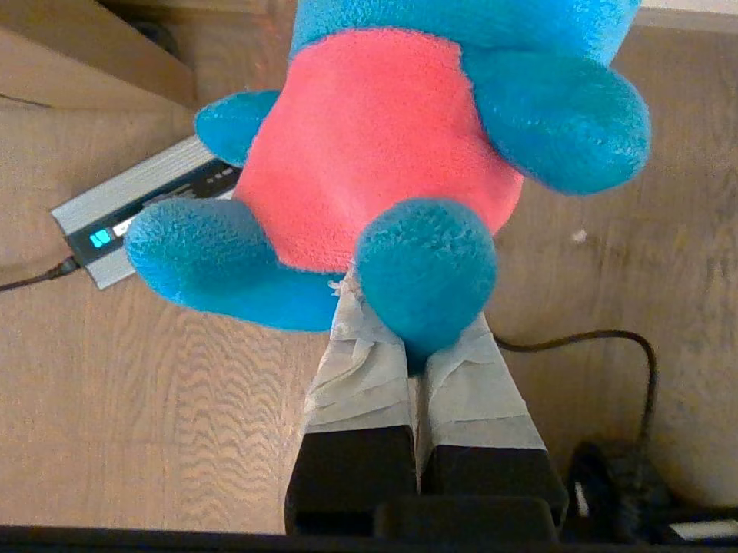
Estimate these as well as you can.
The distance between the lens and the point at <194, 168> is 530 mm.
The z-distance from the camera to the point at <118, 304> is 601 mm.
The camera depth at the point at <202, 501> is 666 mm.
The depth of the point at <735, 511> is 533 mm.
